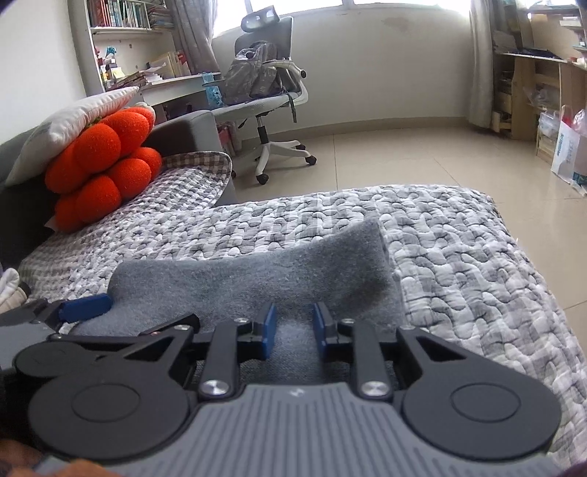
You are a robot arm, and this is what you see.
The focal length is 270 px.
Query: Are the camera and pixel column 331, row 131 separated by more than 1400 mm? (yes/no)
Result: yes
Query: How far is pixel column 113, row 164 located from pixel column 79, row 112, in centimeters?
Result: They're about 18.4 cm apart.
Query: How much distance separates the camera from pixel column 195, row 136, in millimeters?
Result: Estimated at 741 mm.
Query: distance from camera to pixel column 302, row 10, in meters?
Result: Somewhere near 1.577 m.
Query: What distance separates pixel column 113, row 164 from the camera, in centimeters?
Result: The depth is 57.8 cm.
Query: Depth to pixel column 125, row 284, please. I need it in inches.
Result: 8.3 in, roughly.
